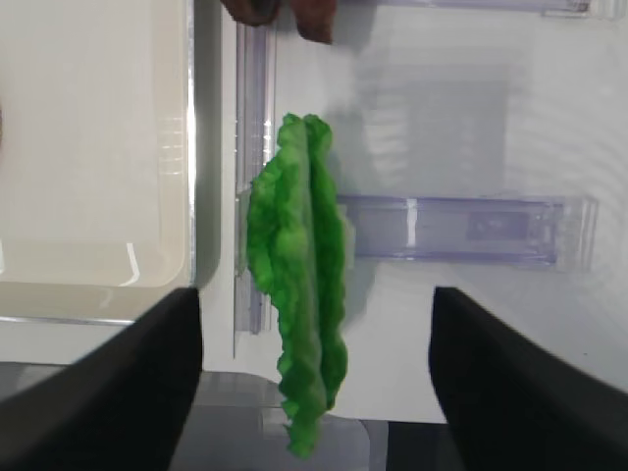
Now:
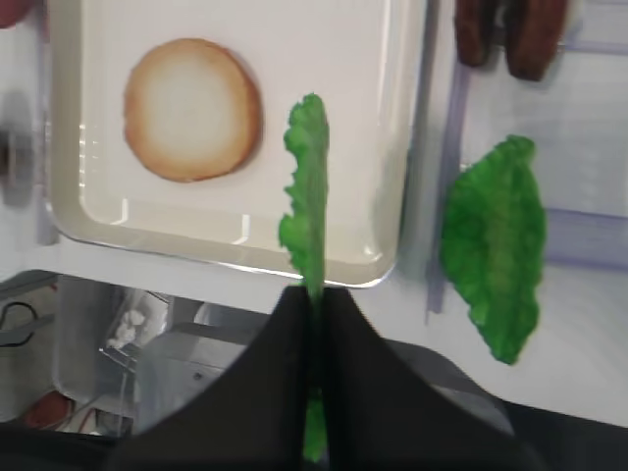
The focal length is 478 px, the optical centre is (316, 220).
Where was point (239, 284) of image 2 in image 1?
[4, 327]
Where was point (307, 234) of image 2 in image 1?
moved
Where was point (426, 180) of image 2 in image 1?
[227, 171]
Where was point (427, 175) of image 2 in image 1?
[228, 165]
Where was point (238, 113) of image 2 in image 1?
out of view
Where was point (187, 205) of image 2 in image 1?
out of view
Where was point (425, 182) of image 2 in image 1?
[227, 174]
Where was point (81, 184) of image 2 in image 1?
out of view
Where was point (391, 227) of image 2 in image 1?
[190, 235]
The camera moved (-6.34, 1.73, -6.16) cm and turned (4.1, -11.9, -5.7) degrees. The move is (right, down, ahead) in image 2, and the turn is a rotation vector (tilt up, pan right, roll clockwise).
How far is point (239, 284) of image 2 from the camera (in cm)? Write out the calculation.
Match in image 1: (4, 327)
Lens distortion: small
Without the rotation = (4, 327) rotated by (-4.1, 11.9, 5.7) degrees = (117, 326)
Parallax in x = 117 - 239 = -122 px
Pixels from centre = 117 - 316 = -199 px
Depth = (focal length * move right - pixels from centre * move ahead) / parallax = (478 * (-6.34) - (-199) * (-6.16)) / (-122) = (-3030.52 - 1225.84) / (-122) = -4256.36 / (-122) = 34.9 cm
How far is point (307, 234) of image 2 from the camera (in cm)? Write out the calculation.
Match in image 1: it moved, so can't triangulate
Depth ~ 12.3 cm
